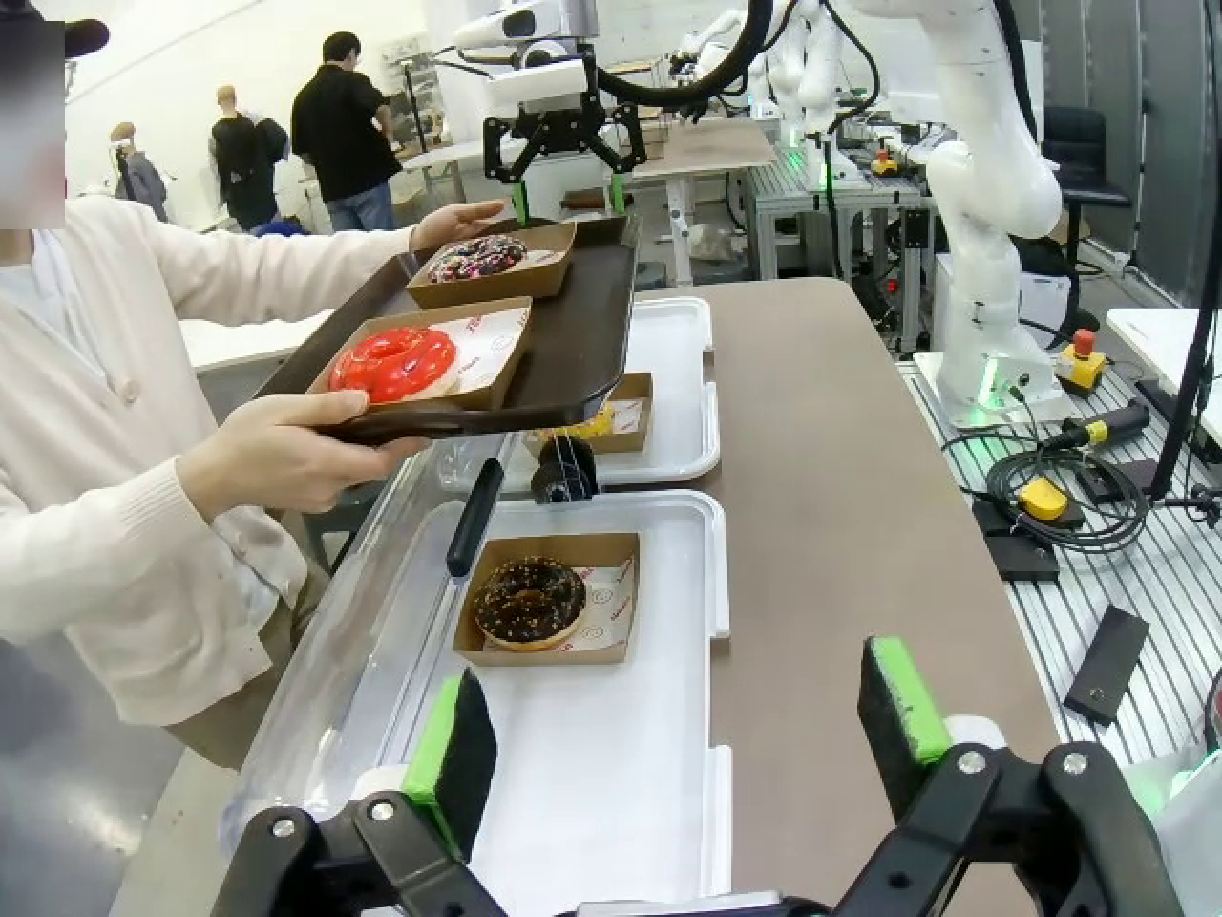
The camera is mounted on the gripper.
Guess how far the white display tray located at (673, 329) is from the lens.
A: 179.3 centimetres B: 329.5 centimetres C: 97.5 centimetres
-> C
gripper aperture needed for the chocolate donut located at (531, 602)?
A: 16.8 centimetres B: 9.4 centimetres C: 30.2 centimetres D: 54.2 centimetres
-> B
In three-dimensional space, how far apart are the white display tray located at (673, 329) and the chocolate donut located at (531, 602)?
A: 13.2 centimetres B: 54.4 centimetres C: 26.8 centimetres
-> B
